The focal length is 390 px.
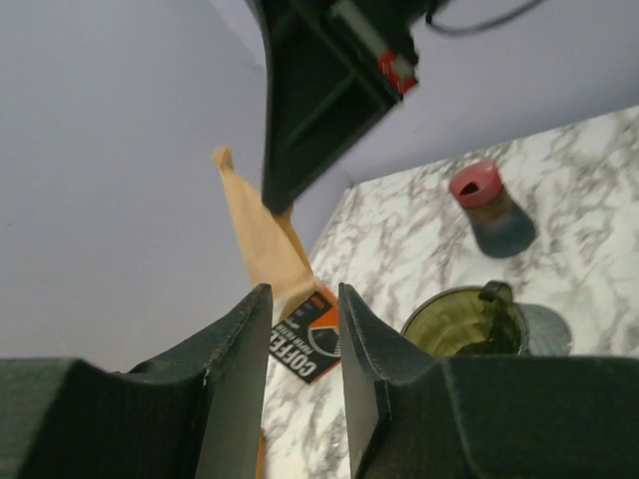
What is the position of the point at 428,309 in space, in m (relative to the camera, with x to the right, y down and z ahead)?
(0.094, 0.058, 0.346)

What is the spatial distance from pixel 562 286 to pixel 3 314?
2.569ft

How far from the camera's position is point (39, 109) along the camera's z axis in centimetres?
61.5

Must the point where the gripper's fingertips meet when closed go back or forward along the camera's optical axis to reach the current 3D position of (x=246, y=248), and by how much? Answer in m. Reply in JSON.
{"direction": "forward", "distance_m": 0.077}

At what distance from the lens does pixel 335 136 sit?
0.20 m

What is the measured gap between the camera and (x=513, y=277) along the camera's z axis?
22.22 inches

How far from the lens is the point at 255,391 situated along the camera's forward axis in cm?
11.7

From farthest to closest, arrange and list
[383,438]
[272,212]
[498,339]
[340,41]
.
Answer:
[498,339] → [272,212] → [340,41] → [383,438]

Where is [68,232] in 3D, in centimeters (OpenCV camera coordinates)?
(-41.4, -2.0, 63.1)

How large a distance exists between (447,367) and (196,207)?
2.664ft

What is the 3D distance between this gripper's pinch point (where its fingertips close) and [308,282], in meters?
0.06

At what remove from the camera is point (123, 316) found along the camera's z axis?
681 millimetres

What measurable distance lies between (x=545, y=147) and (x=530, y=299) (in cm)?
33.9

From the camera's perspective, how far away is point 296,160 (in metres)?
0.20

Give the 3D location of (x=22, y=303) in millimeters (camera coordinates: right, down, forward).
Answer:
(-452, 89, 582)

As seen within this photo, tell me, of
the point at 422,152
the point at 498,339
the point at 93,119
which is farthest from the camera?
the point at 422,152

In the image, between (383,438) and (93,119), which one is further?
(93,119)

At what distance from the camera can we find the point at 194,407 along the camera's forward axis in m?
0.06

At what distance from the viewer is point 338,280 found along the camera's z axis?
83.4 cm

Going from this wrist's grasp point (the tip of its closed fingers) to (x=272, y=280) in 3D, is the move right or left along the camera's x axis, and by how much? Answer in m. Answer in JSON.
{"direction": "left", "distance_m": 0.021}

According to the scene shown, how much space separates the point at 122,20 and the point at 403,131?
24.58 inches

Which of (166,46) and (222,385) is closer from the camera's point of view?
(222,385)

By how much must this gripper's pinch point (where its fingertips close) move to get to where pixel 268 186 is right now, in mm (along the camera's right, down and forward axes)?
(-22, -49, 55)

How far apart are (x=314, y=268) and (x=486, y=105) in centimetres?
51.3

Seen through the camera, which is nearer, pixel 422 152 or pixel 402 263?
pixel 402 263

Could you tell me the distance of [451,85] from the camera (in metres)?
0.79

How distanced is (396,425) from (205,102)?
2.909 feet
